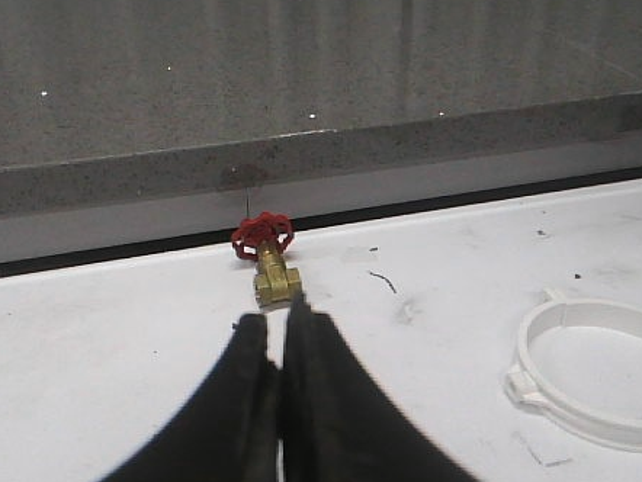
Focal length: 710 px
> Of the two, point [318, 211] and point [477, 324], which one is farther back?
point [318, 211]
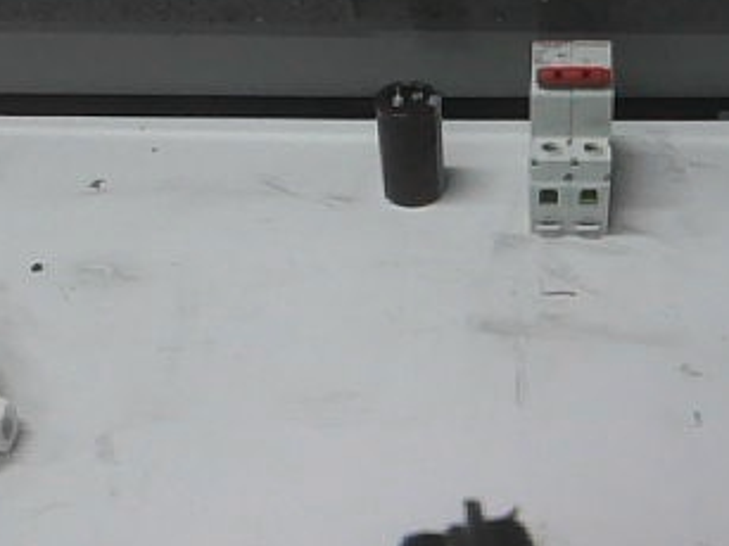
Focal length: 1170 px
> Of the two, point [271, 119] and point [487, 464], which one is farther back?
point [271, 119]
